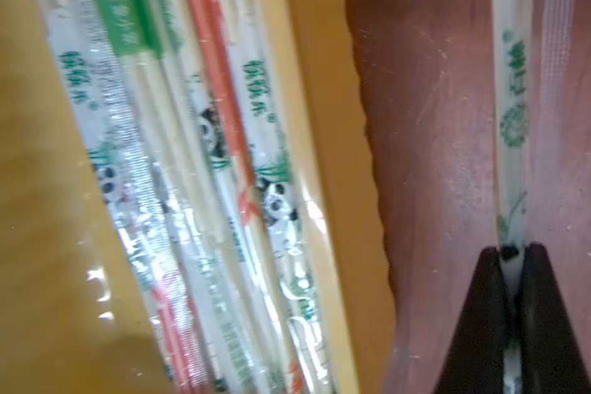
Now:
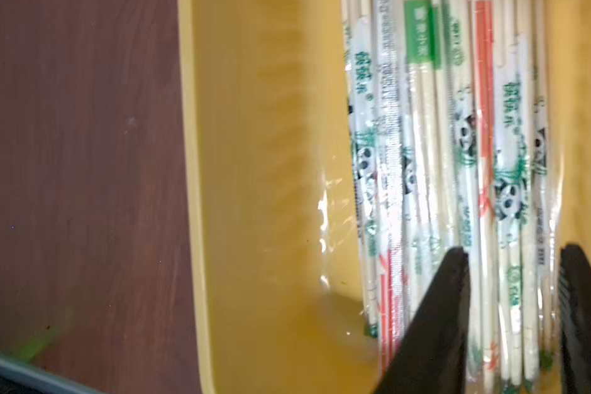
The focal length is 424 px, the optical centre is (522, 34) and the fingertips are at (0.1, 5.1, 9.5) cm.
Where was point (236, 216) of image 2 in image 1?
out of view
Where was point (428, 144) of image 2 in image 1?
[171, 152]
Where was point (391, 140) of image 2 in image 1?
[132, 153]
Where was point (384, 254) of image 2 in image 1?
[158, 286]
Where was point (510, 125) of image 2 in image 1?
[261, 112]
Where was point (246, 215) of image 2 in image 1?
out of view
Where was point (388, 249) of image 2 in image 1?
[162, 279]
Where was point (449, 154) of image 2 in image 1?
[199, 158]
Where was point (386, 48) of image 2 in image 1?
[96, 43]
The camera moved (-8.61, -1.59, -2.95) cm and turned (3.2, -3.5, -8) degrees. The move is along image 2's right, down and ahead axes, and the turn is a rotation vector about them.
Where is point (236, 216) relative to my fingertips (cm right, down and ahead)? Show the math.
Same point in image 1: out of view, so can't triangulate
Depth ≈ 18.1 cm
Right of the camera ≈ -12.2 cm
Down from the camera ≈ 7.3 cm
Offset = (right, down, depth) − fingertips = (-12.2, 7.3, 18.1) − (0.1, 5.1, 9.5) = (-12.3, 2.2, 8.6) cm
Between the fingers? no
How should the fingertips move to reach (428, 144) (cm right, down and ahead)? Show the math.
Same point in image 1: (171, 152)
Lens distortion: small
Corrected for the turn = (171, 152) rotated by (-3.2, 3.5, 8) degrees = (194, 125)
Shift in x = 194 − 428 = -234 px
Pixels from centre = 194 − 522 = -328 px
Depth = (focal length × move right − pixels from centre × move ahead) / shift = (424 × (-8.61) − (-328) × (-2.95)) / (-234) = (-3650.64 − 967.6) / (-234) = -4618.24 / (-234) = 19.7 cm
Right of the camera ≈ -4.4 cm
Down from the camera ≈ 4.8 cm
Offset = (right, down, depth) − fingertips = (-4.4, 4.8, 19.7) − (0.1, 5.1, 9.5) = (-4.5, -0.3, 10.2) cm
Between the fingers? no
